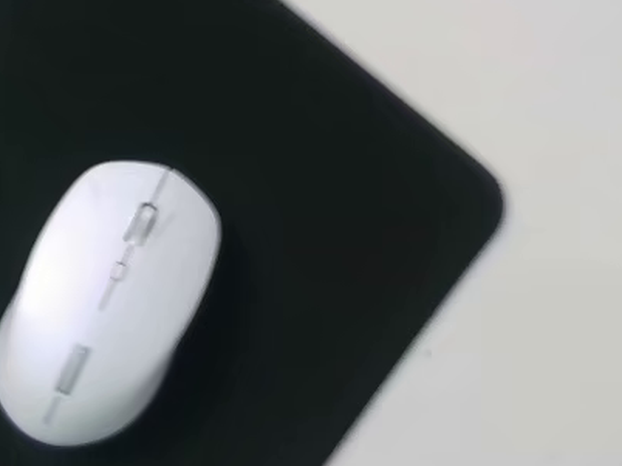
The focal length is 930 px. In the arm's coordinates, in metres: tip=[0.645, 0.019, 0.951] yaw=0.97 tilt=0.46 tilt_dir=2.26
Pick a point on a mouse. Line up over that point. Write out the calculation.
Mouse: at (105, 301)
Spot straight below the gripper: (211, 251)
Error right in the image ~ -0.036 m
Error up in the image ~ -0.014 m
Image right, in the arm's axes = (cos(yaw), sin(yaw)) = (cos(0.97), sin(0.97)) = (0.565, 0.825)
Image up, in the arm's axes = (-sin(yaw), cos(yaw)) = (-0.825, 0.565)
Move = error right * image right + error up * image up = -0.036 * (0.565, 0.825) + (-0.014) * (-0.825, 0.565) = (-0.009, -0.038) m
New position = tip + move = (0.645, 0.019) + (-0.009, -0.038) = (0.636, -0.019) m
Length of the move = sqrt((-0.009)**2 + (-0.038)**2) = 0.039 m
Lined up already (within 0.02 m)? 0.039 >= 0.02, so no
